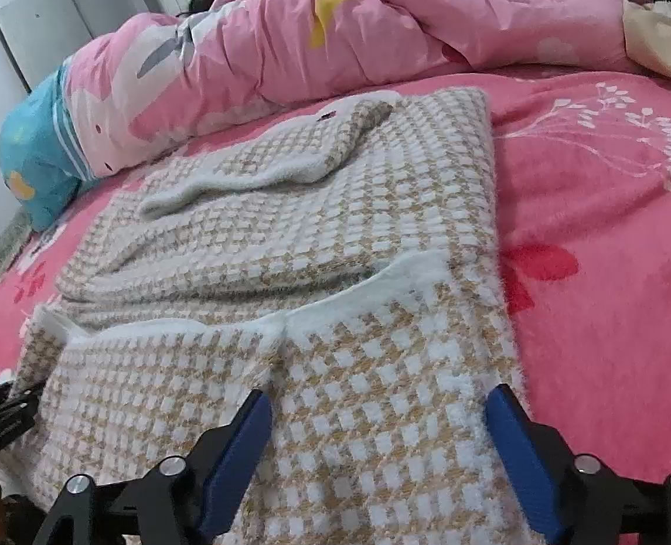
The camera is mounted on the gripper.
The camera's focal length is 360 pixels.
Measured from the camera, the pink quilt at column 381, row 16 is 37.0 cm away.
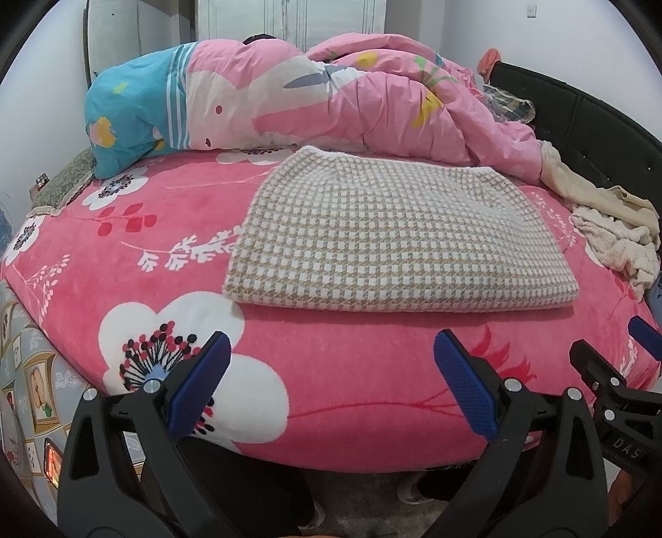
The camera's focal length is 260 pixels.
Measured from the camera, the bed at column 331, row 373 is 21.5 cm away.
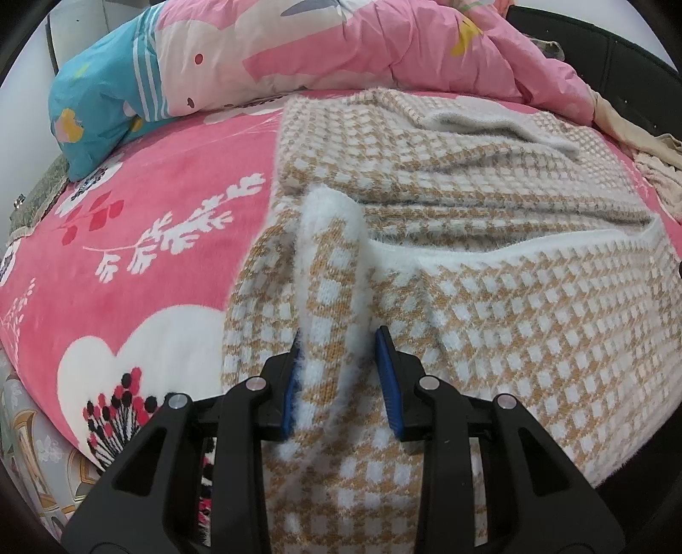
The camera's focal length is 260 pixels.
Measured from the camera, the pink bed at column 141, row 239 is 18.3 cm away.
